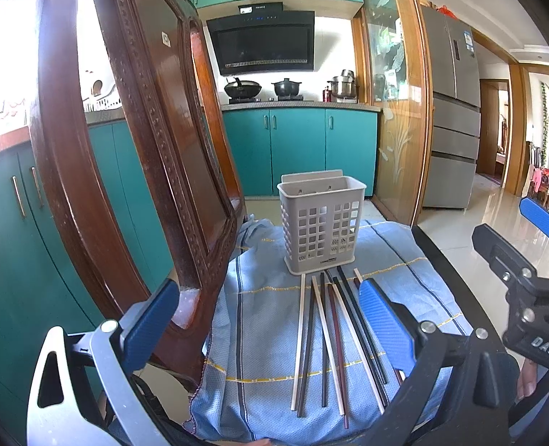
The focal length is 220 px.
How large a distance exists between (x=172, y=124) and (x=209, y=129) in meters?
0.188

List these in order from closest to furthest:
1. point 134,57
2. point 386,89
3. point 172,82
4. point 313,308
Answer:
point 134,57
point 172,82
point 313,308
point 386,89

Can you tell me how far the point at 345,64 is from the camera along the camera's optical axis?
5.406 ft

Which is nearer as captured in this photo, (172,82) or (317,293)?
(172,82)

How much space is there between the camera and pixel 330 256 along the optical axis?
0.391 metres

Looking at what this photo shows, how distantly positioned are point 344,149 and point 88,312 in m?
1.763

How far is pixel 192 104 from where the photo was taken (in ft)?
0.939

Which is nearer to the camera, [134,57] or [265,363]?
[134,57]

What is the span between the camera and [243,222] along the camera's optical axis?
48.5cm

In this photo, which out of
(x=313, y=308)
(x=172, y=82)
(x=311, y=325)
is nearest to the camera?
(x=172, y=82)

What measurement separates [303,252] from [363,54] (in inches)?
82.08

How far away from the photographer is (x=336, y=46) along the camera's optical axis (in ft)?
5.145

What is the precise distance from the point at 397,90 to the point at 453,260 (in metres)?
1.129

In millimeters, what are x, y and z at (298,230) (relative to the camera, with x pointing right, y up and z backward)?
(38, -12, -351)

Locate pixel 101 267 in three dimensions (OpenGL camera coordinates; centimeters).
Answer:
(-10.7, -2.8, -10.5)

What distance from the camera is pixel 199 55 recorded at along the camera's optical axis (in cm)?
33.2

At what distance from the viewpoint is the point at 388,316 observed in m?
0.078

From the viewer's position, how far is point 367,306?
100 millimetres

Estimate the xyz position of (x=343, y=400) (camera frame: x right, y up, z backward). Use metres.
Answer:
(0.080, -0.201, -0.182)

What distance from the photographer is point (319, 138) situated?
5.070ft

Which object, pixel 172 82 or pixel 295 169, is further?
pixel 295 169

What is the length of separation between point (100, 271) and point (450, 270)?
1.369 meters

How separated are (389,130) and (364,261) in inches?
52.66
